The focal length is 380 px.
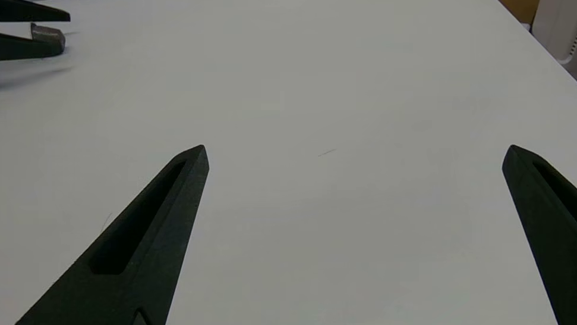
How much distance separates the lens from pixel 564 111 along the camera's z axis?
0.323m

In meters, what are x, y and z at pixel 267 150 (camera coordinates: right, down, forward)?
(-0.018, -0.010, 0.332)

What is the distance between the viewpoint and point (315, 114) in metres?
0.353

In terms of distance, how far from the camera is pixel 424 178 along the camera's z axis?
0.959 feet

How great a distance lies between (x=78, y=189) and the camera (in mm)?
330

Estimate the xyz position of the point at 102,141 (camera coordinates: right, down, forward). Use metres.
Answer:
(-0.169, -0.019, 0.364)

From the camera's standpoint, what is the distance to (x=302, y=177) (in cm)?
30.8

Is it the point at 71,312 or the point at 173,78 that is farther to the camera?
the point at 173,78

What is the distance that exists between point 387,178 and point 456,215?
0.058 m

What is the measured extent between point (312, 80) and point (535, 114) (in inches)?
8.18

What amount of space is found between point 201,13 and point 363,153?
1.086ft

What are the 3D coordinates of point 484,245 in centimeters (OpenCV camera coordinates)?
(13.4, 5.7, 25.1)

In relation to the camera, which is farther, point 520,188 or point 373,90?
point 373,90

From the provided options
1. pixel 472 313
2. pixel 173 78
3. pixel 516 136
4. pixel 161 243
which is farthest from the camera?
pixel 173 78

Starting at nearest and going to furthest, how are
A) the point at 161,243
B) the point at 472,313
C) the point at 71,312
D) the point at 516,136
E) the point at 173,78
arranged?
1. the point at 71,312
2. the point at 161,243
3. the point at 472,313
4. the point at 516,136
5. the point at 173,78

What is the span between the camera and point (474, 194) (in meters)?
0.277

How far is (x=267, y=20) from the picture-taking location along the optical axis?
1.588 ft

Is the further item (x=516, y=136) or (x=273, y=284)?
(x=516, y=136)

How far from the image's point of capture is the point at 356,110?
1.147ft

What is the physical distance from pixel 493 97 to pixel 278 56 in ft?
0.732

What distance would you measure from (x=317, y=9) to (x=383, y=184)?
292 millimetres

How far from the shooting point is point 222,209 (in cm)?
29.9

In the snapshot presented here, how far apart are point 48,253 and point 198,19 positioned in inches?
13.23
